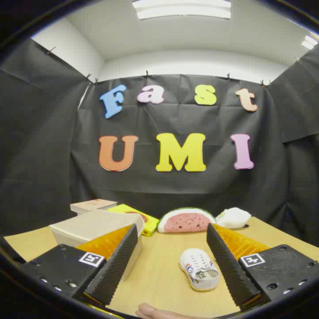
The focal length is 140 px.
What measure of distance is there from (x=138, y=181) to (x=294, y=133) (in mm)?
1300

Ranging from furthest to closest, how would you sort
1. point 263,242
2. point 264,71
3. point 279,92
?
point 264,71, point 279,92, point 263,242

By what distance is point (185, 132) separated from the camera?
3.461 ft

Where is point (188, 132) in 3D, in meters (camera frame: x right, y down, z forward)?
(0.213, -0.239, 1.053)

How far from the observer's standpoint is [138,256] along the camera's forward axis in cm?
37.3

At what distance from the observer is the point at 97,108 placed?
1.217 m

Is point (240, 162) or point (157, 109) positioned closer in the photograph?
point (240, 162)

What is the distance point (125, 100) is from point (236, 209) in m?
1.292

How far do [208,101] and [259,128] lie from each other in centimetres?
51.8

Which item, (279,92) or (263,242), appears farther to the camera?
(279,92)

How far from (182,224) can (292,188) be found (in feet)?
3.060

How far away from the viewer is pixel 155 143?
107.5 cm

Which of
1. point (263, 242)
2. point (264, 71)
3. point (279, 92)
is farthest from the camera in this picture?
point (264, 71)

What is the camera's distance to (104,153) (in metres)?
1.110

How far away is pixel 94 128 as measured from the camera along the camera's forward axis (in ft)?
3.833

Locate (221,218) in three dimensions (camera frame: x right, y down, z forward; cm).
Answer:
(30.8, 34.7, 61.7)

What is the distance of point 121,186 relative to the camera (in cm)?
104.0

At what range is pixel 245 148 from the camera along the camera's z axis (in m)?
0.960

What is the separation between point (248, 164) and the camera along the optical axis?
0.938m

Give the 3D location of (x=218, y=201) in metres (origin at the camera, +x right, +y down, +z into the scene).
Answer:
(0.423, 0.354, 0.931)

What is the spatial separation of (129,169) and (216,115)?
84.7 cm

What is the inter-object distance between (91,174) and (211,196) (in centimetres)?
95.2

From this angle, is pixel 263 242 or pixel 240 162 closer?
pixel 263 242
